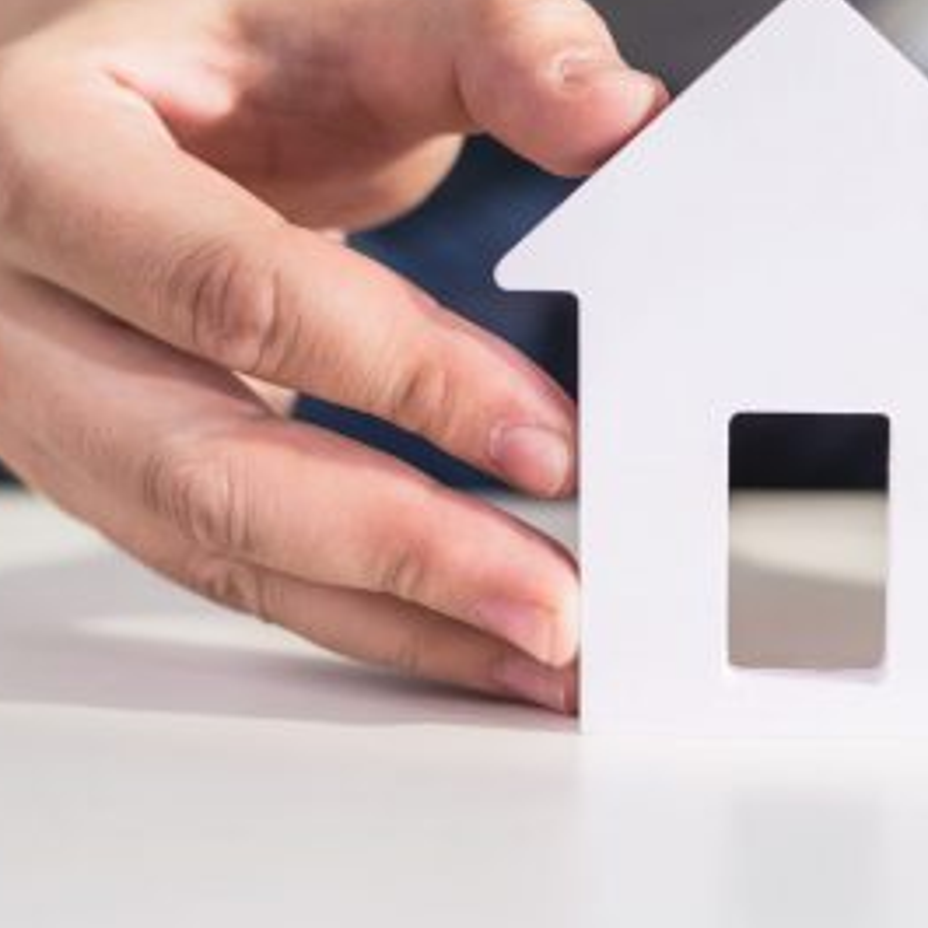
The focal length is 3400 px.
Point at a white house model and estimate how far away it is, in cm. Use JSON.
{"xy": [821, 313], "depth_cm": 48.2}
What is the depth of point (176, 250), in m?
0.501
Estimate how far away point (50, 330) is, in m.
0.529
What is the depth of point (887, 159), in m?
0.477
